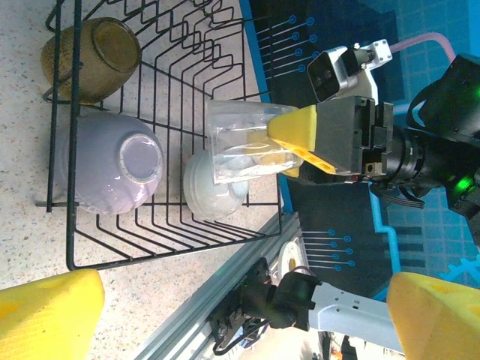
<question>To line up with the small brown speckled cup at (94, 56), should the gripper head left or head right?
(A) left
(B) right</question>
<answer>A</answer>
<question>If the upturned lilac bowl at (113, 160) had to go to where the small brown speckled cup at (94, 56) is, what would the move be in the camera's left/right, up/down and forward/back directions?
(A) 0.009 metres left, 0.090 metres up, 0.020 metres back
(B) 0.009 metres left, 0.090 metres down, 0.020 metres back</question>
<answer>A</answer>
